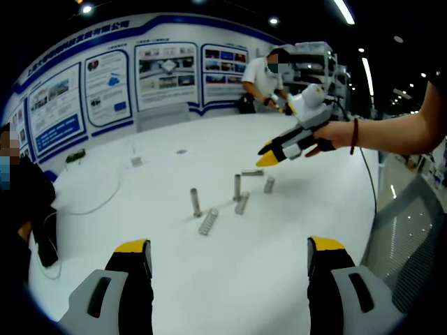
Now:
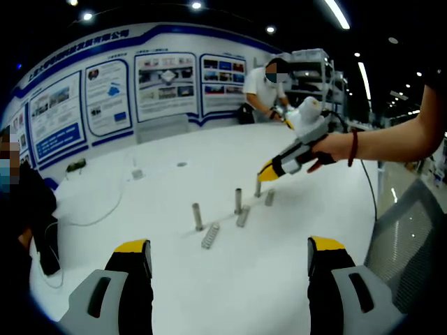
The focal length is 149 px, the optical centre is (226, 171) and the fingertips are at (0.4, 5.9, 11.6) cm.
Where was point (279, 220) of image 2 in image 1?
[278, 208]
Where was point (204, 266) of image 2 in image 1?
[202, 254]
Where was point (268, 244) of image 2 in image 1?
[267, 232]
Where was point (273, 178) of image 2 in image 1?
[273, 163]
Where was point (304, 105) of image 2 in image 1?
[307, 90]
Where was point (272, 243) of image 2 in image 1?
[270, 232]
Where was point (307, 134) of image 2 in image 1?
[309, 119]
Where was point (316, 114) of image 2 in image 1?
[319, 101]
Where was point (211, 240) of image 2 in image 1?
[209, 227]
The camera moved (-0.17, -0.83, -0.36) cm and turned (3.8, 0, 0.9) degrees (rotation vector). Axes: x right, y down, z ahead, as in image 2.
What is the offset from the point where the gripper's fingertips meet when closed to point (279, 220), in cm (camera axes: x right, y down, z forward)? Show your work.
Same point in image 1: (278, 208)
Lens distortion: small
With the camera's turn undone = (278, 208) rotated by (-3.8, 0, -0.9) degrees = (280, 218)
Disparity in y = 218 − 220 = -2 px, too small to triangulate
Estimated depth ≈ 27.3 cm
Right of the camera ≈ 10.5 cm
Down from the camera ≈ 9.8 cm
Offset = (right, down, depth) − fingertips = (10.5, 9.8, 27.3) − (0.4, 5.9, 11.6) = (10.1, 3.9, 15.7) cm
Would closing now pinch that exact spot? no
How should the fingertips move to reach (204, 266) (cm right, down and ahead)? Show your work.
Same point in image 1: (202, 254)
Lens distortion: too large to triangulate
Estimated depth ≈ 18.9 cm
Right of the camera ≈ -3.3 cm
Down from the camera ≈ 14.5 cm
Offset = (right, down, depth) − fingertips = (-3.3, 14.5, 18.9) − (0.4, 5.9, 11.6) = (-3.7, 8.6, 7.3) cm
Would closing now pinch that exact spot? no
